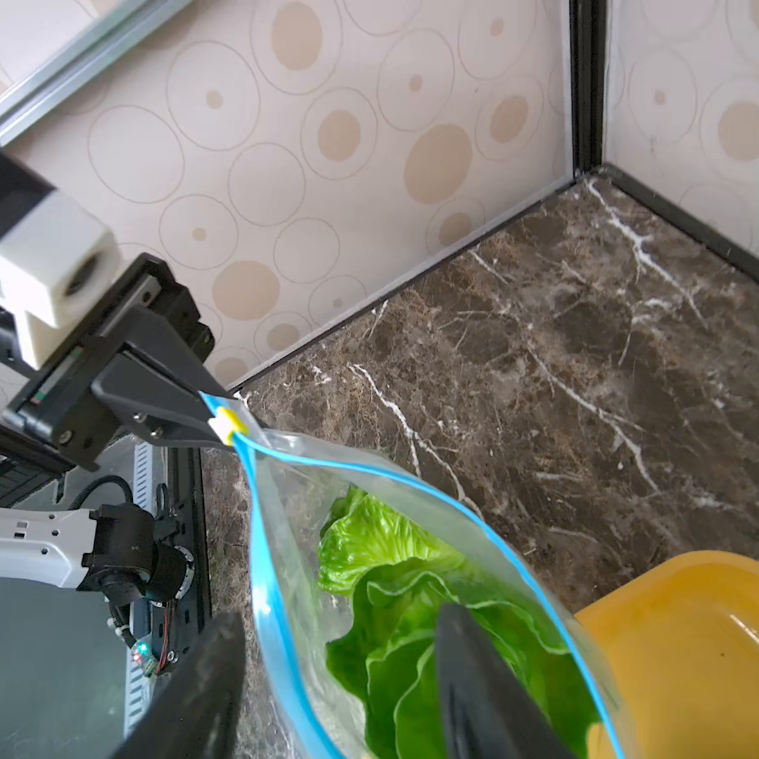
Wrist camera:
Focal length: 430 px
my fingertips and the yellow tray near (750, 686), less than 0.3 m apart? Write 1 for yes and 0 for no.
0
